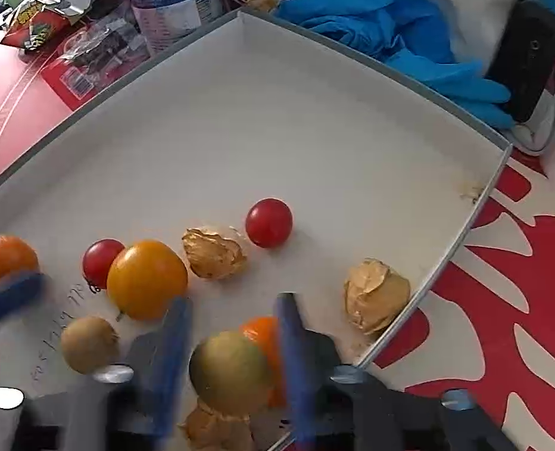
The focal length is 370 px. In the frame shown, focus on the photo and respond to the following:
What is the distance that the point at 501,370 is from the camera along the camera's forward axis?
5.51 inches

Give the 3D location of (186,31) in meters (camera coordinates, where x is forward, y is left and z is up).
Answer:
(0.224, 0.061, 0.135)

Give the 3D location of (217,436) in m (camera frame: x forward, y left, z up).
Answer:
(0.114, 0.019, -0.075)

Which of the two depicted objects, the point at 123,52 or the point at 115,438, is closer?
the point at 115,438

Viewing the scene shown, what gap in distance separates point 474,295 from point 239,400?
0.123 m

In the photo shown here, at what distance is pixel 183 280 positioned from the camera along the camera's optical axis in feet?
0.498

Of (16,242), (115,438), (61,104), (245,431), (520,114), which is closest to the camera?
(115,438)

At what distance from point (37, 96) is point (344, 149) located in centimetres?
27.9

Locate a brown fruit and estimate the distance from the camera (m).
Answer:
[229,375], 0.103 m

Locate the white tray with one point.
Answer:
[349, 112]

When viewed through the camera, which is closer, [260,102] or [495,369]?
[495,369]

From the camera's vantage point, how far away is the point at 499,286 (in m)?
0.160

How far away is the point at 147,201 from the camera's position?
0.196 metres

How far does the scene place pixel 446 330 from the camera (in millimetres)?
153

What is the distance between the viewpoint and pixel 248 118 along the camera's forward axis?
222 mm

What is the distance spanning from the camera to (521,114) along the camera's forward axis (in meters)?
0.199

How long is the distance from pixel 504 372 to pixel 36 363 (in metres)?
0.231

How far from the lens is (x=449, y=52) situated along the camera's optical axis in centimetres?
20.4

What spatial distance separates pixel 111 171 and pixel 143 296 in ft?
0.347
